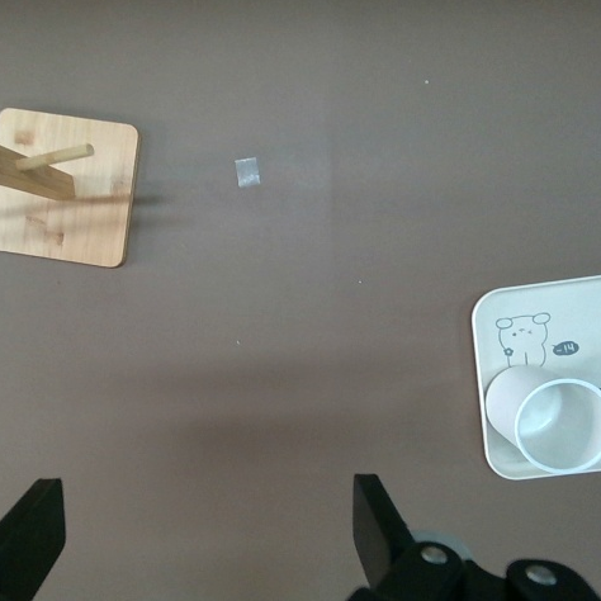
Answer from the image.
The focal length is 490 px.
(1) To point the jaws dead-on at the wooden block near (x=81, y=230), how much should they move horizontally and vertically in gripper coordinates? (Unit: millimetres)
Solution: left: 172 mm and up: 109 mm
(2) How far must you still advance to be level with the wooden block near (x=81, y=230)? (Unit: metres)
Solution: around 0.401 m
